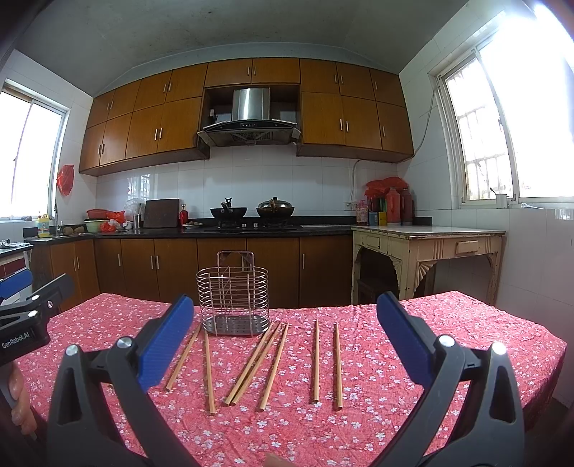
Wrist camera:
Q1. The surface at x=436, y=113 is how far from the camera? Give it in m. Reply in plain English.
A1. The depth is 1.3m.

Q2. Give the depth of the red flowered cloth at x=391, y=386 relative to the camera. Give it in m. Reply in plain English.
A2. That's 0.2m.

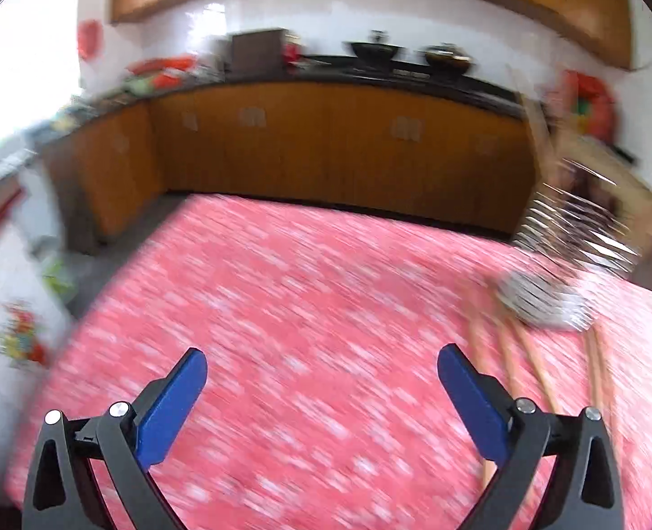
Q3. The loose chopsticks at x=536, y=363 is how far from the camera? Give it in m. Reply in plain English.
A3. The depth is 0.2m.

Q4. Give the depth of the surface at x=98, y=279 relative to the camera. Give it in m. Reply in plain English.
A4. That's 1.0m.

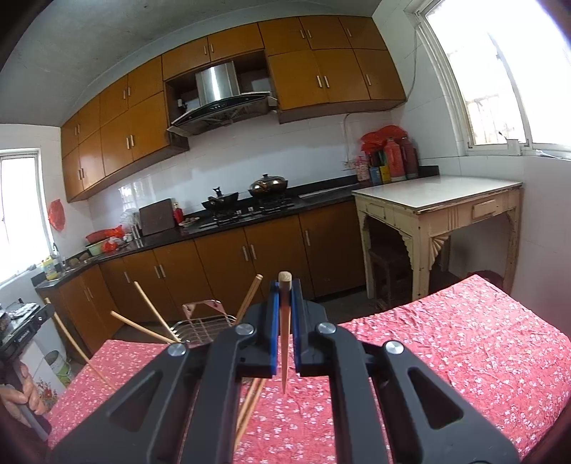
Q5. The cream side table at x=439, y=203 is how far from the camera? Give it in m. Reply in plain English.
A5. The depth is 0.6m.

Q6. Give the depth of the surface at x=266, y=172 relative to the camera. Give it in m. Reply in plain English.
A6. That's 1.9m.

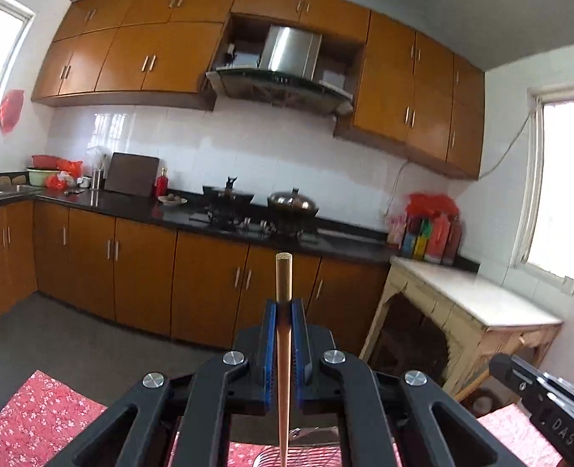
Q7. The surface at x=210, y=155 is how far from the camera? Give it in m. Reply in plain English.
A7. The depth is 1.7m.

Q8. Give the depth of the surface at x=212, y=92 relative to the camera. Give it in m. Reply in plain English.
A8. That's 1.5m.

